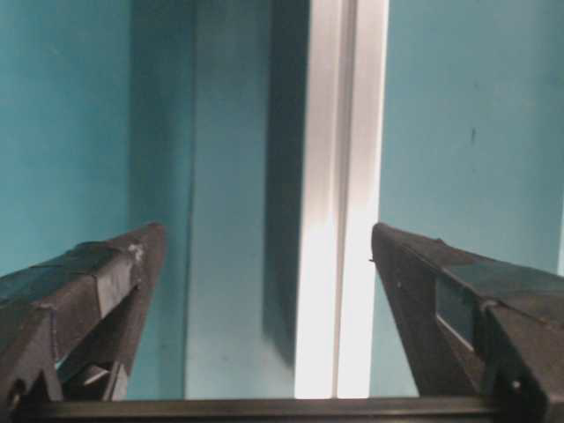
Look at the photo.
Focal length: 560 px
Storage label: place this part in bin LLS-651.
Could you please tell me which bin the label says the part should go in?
Bin LLS-651.
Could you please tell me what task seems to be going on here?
The gripper seems to be positioned over a pale metallic strip, perhaps to grasp it, though no grasp has been made yet.
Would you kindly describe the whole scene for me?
The view looks past a dark gripper at the bottom of the photo towards a teal, slightly blurry surface. A long, pale silvery strip with a line down its middle runs from top to bottom, with a dark band along its left side.
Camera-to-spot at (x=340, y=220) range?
Roughly 8.9 inches
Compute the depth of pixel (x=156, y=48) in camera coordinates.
Roughly 10.6 inches
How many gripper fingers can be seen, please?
There are two gripper fingers in view.
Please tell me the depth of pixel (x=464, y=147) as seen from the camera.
Roughly 10.0 inches
